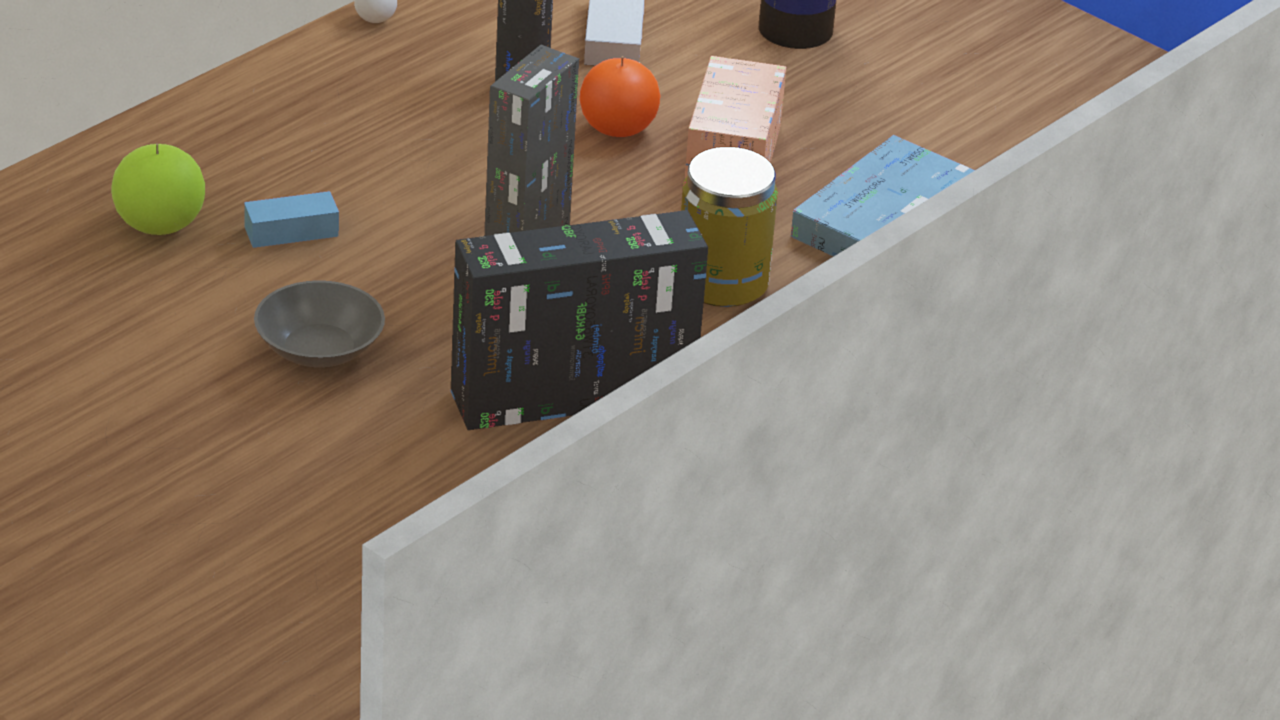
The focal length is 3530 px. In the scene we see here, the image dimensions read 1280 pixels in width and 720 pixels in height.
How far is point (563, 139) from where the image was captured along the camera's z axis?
3168 mm

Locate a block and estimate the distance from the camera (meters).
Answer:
(291, 219), 3.199 meters

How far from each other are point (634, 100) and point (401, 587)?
3.846ft

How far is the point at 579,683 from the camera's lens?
8.109ft

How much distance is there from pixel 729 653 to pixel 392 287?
681 millimetres

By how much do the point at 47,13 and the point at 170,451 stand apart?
235.0 cm

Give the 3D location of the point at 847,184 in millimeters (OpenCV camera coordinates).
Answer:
(193, -163, 3290)

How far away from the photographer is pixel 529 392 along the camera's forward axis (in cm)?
300.2

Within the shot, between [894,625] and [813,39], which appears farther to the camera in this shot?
[813,39]

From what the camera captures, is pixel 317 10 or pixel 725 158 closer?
pixel 725 158

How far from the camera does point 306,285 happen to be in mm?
3111

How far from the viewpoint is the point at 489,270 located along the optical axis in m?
2.920

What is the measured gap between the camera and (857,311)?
8.310 feet

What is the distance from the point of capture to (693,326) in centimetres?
301.3

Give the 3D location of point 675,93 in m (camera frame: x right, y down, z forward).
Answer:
(0.035, -0.261, 3.455)

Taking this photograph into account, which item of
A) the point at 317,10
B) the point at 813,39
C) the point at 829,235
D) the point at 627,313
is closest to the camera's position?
the point at 627,313

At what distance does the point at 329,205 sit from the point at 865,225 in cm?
49.0

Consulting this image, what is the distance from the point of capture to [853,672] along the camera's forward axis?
278.9 cm
